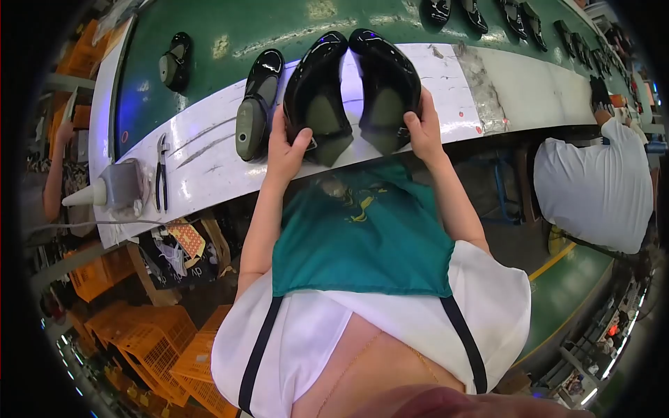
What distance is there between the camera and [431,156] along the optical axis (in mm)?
319

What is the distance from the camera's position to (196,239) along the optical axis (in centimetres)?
52.4

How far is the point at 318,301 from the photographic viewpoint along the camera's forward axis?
0.209 metres

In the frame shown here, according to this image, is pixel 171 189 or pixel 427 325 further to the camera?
pixel 171 189

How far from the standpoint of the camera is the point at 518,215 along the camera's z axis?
30.18 inches

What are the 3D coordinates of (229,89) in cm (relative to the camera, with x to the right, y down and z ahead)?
(-25.9, -25.4, 36.0)

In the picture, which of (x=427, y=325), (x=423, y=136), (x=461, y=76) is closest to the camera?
(x=427, y=325)

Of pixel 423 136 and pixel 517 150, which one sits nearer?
pixel 423 136

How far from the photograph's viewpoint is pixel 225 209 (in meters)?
0.780

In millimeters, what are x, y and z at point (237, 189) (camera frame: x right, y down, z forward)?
(-227, -33, 394)

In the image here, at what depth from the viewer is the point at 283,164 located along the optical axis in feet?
1.018

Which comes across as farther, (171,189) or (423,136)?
(171,189)

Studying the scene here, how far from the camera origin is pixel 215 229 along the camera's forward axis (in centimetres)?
65.7

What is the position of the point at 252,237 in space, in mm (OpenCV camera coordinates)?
(-179, 58, 364)

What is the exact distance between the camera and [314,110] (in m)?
0.248

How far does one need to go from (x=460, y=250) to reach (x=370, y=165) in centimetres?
34.7

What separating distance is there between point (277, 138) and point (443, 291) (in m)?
0.294

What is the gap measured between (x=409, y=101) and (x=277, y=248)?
0.280 metres

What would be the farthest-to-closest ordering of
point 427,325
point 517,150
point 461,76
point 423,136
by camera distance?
point 517,150, point 461,76, point 423,136, point 427,325

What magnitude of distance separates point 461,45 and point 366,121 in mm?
387

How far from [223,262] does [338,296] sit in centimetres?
63.6

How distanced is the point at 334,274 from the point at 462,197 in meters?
0.251

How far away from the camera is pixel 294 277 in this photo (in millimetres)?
242
